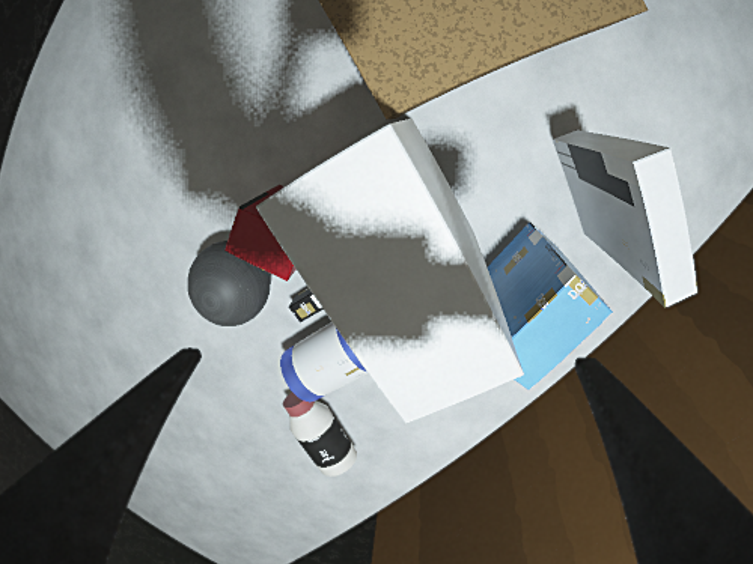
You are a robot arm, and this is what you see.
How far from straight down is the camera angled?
24 deg
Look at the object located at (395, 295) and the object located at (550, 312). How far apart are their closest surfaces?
3 centimeters
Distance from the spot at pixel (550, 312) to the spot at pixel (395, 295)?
13 centimeters
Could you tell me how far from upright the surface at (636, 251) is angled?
0 deg
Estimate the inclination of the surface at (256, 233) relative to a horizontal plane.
0 deg
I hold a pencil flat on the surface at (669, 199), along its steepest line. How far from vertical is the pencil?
90 deg
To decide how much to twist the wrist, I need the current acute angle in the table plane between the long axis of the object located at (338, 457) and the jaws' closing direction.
68 deg
